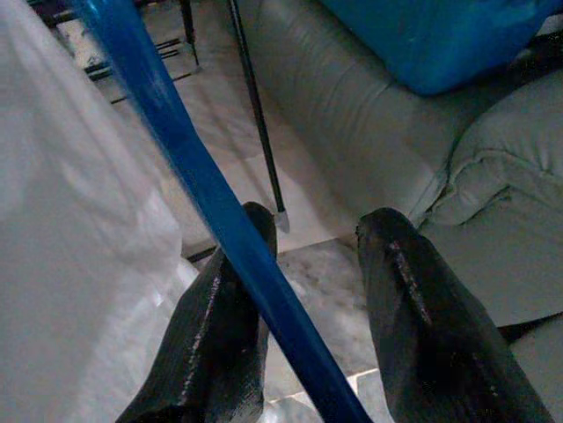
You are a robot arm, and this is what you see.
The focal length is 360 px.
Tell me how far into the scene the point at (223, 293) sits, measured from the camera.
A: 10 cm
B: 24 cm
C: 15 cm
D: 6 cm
D
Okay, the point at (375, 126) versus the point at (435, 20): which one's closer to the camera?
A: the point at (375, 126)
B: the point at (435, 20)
B
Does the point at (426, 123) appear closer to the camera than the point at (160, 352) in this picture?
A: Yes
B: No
B
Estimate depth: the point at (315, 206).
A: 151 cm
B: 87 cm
B
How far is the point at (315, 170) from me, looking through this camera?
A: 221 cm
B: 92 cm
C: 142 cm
B
